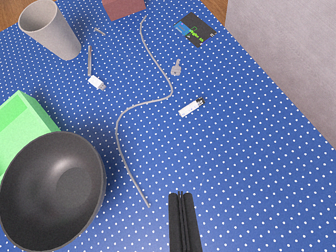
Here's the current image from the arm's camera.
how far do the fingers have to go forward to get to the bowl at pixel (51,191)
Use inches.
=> 6.8 in
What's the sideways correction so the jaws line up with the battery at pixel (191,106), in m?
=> right: 0.039 m
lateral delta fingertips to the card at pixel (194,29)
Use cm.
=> right: 5.8 cm
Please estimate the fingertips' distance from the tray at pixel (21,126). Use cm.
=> 42.5 cm
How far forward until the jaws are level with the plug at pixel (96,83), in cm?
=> 30.9 cm
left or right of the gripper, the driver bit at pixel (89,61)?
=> left
